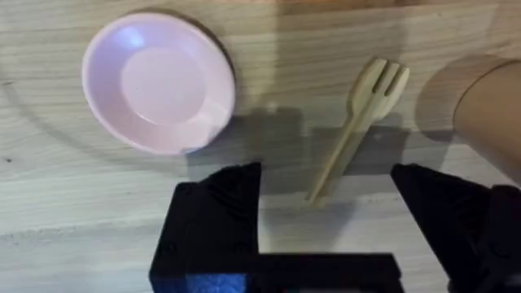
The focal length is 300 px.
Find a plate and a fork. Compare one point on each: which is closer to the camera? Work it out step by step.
Plate: at (159, 81), depth: about 16.3 cm
Fork: at (358, 122), depth: about 19.1 cm
Depths: 16.3 < 19.1
Closer: plate
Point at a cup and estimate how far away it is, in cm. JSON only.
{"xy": [492, 102], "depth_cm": 16.8}
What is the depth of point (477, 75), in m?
0.180
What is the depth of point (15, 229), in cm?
22.0
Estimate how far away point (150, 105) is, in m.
0.170
